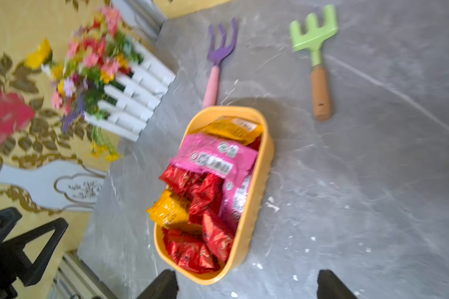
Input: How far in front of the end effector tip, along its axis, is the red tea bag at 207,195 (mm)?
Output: The fingertips would draw level with the red tea bag at 207,195 after a forward move of 188 millimeters.
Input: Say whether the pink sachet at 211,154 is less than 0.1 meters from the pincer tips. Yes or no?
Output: No.
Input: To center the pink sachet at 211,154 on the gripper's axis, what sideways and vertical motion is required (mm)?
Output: The in-plane displacement from the gripper axis to the pink sachet at 211,154 amounts to 46 millimeters left and 22 millimeters down.
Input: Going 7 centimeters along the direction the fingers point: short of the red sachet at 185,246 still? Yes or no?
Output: Yes.
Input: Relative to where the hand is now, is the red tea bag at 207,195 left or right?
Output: The red tea bag at 207,195 lies to the gripper's left.
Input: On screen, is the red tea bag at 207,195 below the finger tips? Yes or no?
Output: No.
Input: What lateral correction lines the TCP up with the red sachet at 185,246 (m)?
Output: To line the gripper up with the red sachet at 185,246, it needs to move 0.081 meters left.
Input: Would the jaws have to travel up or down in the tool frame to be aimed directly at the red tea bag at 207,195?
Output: In the gripper's own frame, pointing straight at the red tea bag at 207,195 requires the gripper to move down.
